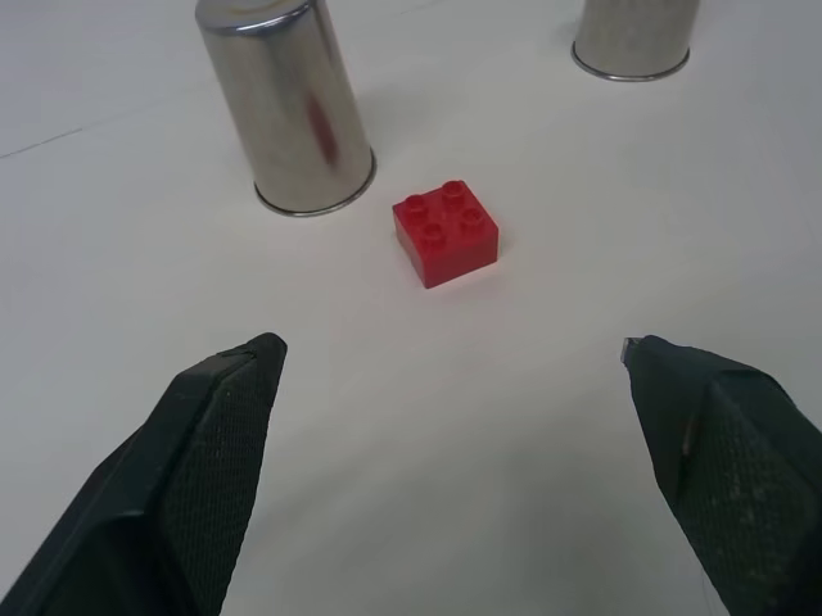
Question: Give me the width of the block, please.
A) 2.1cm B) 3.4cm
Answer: B

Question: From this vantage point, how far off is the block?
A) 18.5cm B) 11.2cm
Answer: A

